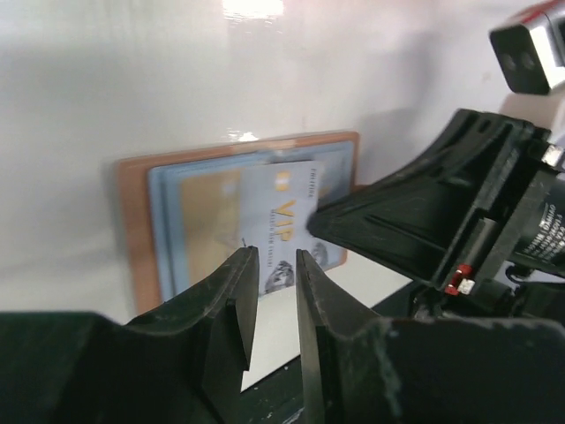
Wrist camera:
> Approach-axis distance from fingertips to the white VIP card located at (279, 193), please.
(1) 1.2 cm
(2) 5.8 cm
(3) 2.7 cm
2
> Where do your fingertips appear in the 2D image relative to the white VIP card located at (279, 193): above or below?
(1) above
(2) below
2
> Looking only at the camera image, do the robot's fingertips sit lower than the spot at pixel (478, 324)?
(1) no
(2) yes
1
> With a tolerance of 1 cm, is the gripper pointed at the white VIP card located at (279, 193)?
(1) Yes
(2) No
2
